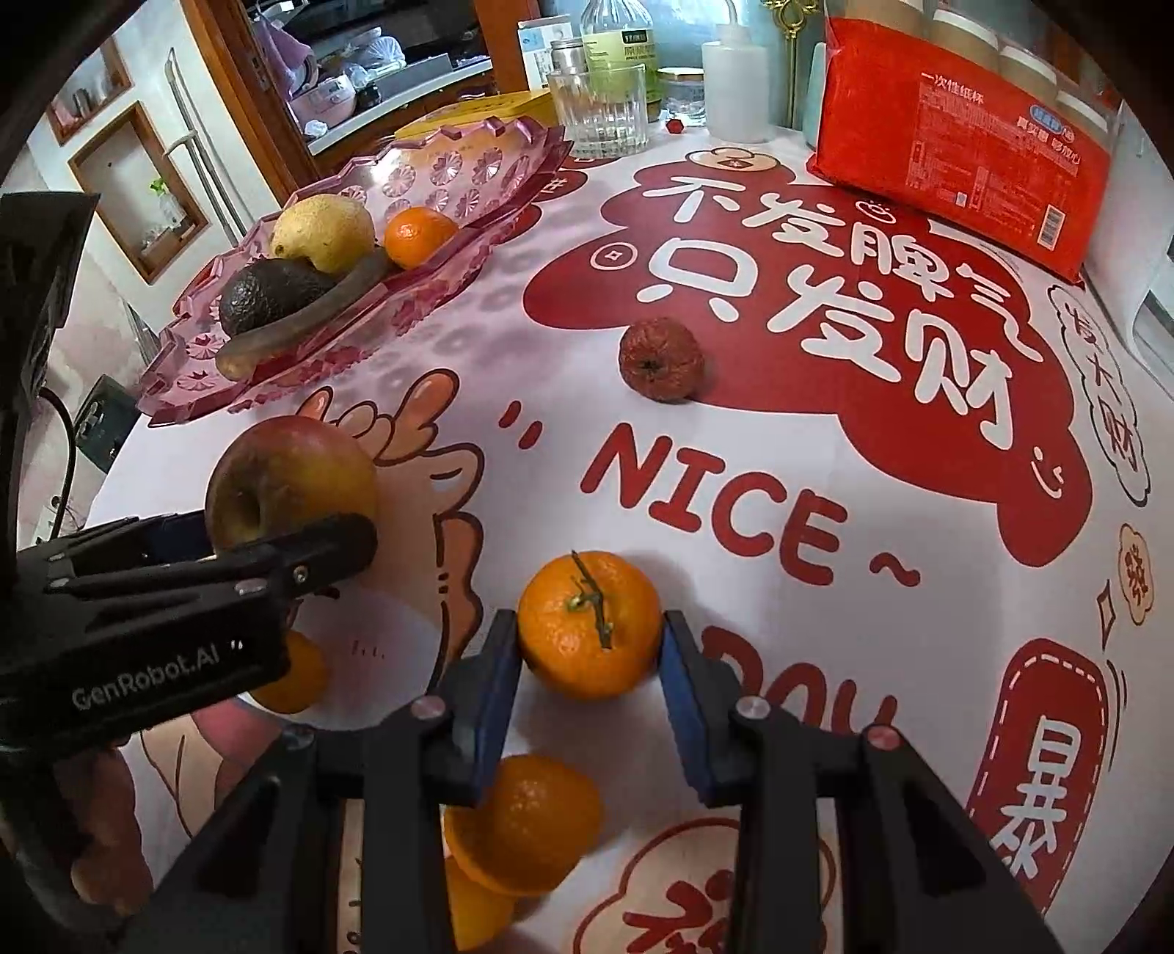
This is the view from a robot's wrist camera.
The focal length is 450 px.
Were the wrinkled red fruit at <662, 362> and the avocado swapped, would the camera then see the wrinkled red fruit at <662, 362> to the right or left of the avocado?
left
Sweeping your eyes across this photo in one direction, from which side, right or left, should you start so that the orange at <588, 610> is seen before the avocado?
right
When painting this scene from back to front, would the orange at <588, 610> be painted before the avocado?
no
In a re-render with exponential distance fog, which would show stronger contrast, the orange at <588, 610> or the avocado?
the orange
